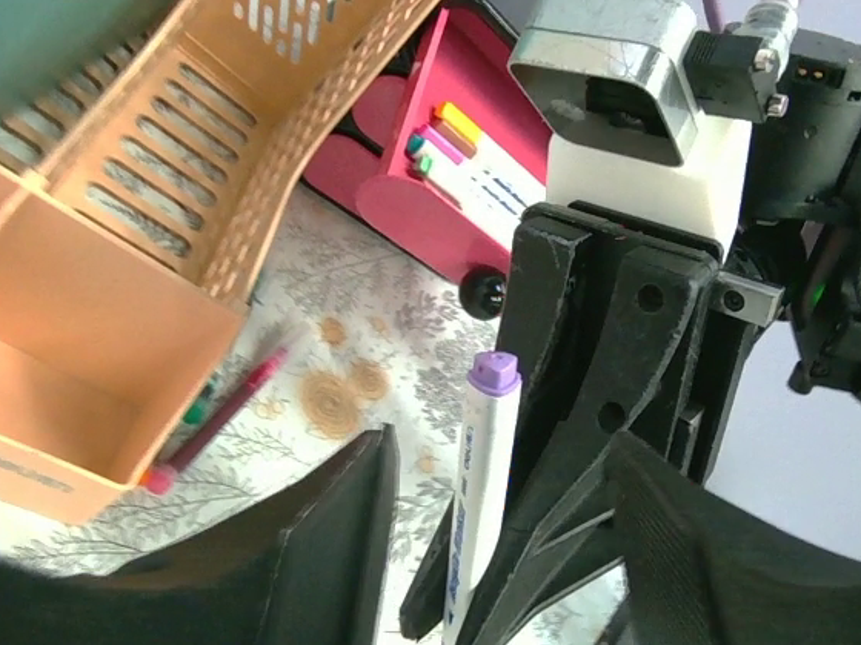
Determine the axial distance between the fingertips and the marker @ (489, 416).
=> 0.8 cm
